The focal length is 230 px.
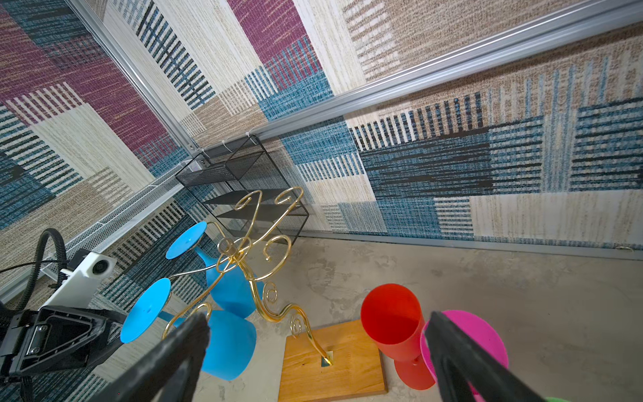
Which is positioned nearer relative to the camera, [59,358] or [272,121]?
[59,358]

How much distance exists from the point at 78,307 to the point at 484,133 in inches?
27.15

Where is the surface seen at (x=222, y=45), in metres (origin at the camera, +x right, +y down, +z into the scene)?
(-0.219, -0.327, 0.516)

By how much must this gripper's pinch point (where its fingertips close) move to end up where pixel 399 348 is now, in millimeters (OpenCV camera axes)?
(104, 129, 195)

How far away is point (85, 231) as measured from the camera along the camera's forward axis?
24.89 inches

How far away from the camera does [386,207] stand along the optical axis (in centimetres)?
61.7

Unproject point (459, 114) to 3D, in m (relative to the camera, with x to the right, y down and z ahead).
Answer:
(0.251, -0.139, 0.401)

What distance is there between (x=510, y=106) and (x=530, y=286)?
298mm

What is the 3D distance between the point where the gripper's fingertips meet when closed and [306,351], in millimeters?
470

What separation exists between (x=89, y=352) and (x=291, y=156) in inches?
20.86

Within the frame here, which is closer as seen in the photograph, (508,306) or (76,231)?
(508,306)

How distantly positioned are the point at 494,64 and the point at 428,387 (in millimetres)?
461

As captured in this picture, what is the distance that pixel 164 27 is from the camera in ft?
1.818

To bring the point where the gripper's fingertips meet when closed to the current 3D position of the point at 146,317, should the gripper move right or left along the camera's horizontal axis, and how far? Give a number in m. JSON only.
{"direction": "left", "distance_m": 0.214}

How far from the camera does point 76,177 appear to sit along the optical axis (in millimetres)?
635

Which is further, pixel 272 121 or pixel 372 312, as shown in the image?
pixel 272 121

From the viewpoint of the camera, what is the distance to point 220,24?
48.3 cm

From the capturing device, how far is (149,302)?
0.981 feet

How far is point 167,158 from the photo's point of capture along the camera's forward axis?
0.813 metres

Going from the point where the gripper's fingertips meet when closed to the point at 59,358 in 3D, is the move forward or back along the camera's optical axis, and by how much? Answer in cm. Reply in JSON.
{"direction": "forward", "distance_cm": 17.1}

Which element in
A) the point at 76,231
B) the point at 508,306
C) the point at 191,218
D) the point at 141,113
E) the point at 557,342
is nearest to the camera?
the point at 557,342

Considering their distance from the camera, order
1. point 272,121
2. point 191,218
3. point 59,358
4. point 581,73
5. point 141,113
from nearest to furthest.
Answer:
point 59,358 → point 581,73 → point 272,121 → point 141,113 → point 191,218

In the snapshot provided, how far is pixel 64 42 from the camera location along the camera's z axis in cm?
62.3

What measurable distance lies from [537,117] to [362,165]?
319mm

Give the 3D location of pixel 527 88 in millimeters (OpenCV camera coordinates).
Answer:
(315, -154, 339)

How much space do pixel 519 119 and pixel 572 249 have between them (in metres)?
0.269

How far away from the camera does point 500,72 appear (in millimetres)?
342
